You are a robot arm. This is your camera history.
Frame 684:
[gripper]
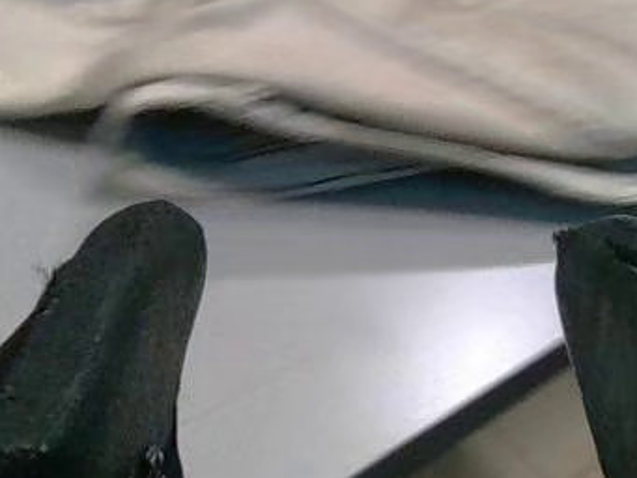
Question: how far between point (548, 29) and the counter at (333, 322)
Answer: ~6.9 inches

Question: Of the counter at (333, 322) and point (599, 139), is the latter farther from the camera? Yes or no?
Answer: yes

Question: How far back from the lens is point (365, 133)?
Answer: ~10.5 inches

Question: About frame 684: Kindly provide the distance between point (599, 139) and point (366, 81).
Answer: ~3.4 inches

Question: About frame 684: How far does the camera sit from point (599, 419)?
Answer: ~3.5 inches

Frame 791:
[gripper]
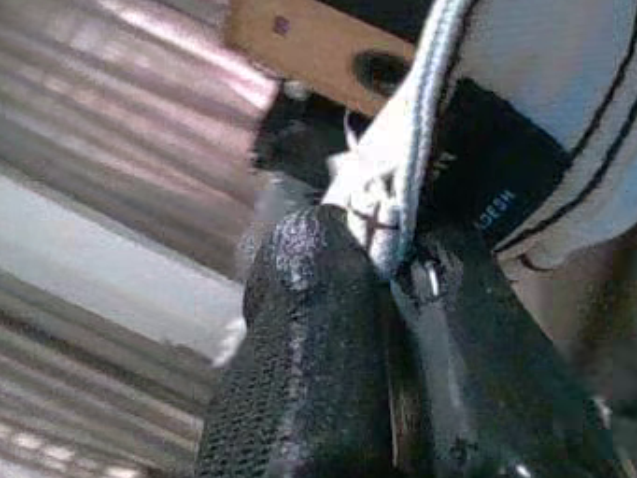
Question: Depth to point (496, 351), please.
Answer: ~2.6 inches

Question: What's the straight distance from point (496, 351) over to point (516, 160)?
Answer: ~1.6 inches

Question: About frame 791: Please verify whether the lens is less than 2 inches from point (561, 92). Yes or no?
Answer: no

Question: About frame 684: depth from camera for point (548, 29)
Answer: ~12.7 inches

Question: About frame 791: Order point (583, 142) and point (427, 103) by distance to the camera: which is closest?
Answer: point (427, 103)

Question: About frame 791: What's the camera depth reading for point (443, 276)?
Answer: ~3.1 inches

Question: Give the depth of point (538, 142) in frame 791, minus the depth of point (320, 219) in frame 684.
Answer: -6.8 inches

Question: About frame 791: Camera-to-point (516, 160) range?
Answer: ~3.9 inches

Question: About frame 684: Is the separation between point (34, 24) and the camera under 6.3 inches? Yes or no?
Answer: no

